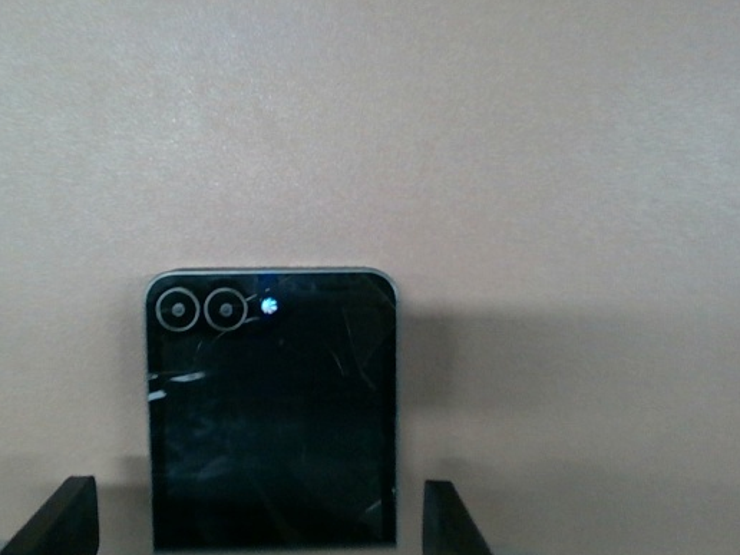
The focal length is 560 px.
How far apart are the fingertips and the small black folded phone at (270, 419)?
2 cm.
